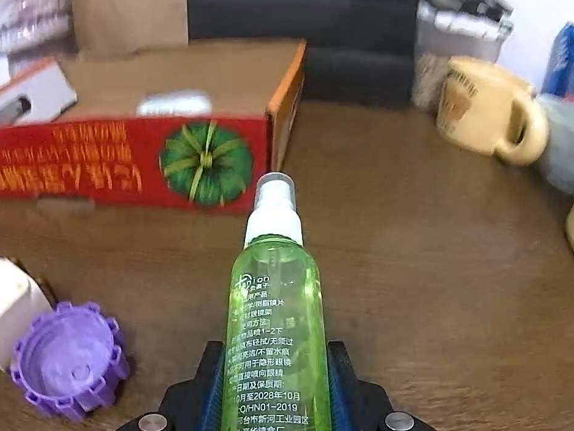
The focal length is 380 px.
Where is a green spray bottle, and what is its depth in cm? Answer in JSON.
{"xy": [275, 430], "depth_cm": 8.3}
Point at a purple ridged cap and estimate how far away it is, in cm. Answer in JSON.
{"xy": [68, 366], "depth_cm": 13.5}
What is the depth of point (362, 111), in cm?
38.4
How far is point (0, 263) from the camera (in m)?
0.157
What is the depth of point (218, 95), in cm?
40.3
